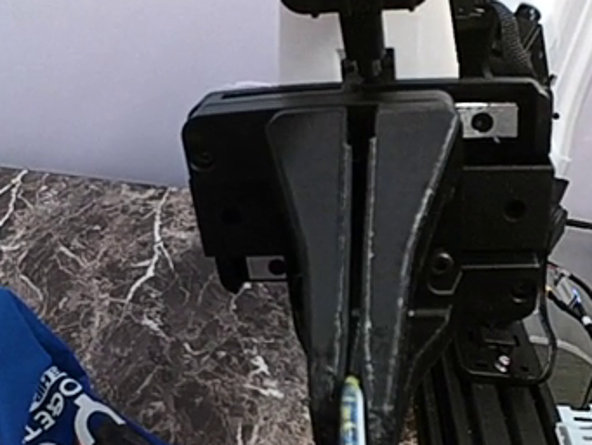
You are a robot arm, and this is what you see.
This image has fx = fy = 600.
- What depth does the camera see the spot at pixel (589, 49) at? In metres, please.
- Approximately 0.386 m
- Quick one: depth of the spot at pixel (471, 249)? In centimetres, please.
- Approximately 16.6 cm
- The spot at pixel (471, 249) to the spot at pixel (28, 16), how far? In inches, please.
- Approximately 24.5 in
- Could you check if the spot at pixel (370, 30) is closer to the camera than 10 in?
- Yes
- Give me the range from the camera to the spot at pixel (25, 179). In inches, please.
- Approximately 24.2 in
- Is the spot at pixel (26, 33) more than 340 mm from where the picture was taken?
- Yes
